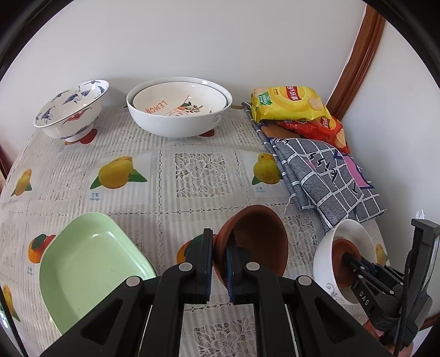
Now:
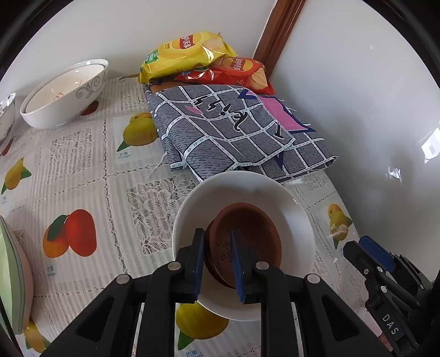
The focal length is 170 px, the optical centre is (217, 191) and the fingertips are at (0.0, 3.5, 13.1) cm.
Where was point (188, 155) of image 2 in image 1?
[321, 204]
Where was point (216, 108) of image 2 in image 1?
[322, 165]
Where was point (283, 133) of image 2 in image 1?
[357, 189]
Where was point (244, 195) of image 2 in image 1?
[348, 235]
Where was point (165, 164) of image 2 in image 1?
[291, 204]
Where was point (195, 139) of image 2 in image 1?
[325, 193]
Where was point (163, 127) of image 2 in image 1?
[297, 176]
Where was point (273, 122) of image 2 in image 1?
[351, 180]
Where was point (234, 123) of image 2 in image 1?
[332, 179]
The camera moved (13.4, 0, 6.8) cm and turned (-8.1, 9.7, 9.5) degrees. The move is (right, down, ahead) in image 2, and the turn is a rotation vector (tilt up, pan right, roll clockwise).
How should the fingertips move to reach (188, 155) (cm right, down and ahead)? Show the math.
In image 1: (321, 204)
Lens distortion: too large to triangulate
Depth ≈ 15.5 cm
Right of the camera = (x − centre x) × depth / focal length = (188 − 217) × 15.5 / 170 = -2.6 cm
Down from the camera = (y − centre y) × depth / focal length = (155 − 191) × 15.5 / 170 = -3.3 cm
Offset = (right, down, depth) − fingertips = (-2.6, -3.3, 15.5) − (0.0, 3.5, 13.1) = (-2.6, -6.8, 2.4) cm
Would the fingertips close on that exact spot? no
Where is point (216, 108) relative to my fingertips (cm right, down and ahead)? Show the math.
In image 1: (322, 165)
Lens distortion: too large to triangulate
Depth ≈ 21.6 cm
Right of the camera ≈ -0.1 cm
Down from the camera ≈ -11.4 cm
Offset = (right, down, depth) − fingertips = (-0.1, -11.4, 21.6) − (0.0, 3.5, 13.1) = (-0.1, -14.9, 8.5) cm
Would the fingertips close on that exact spot? no
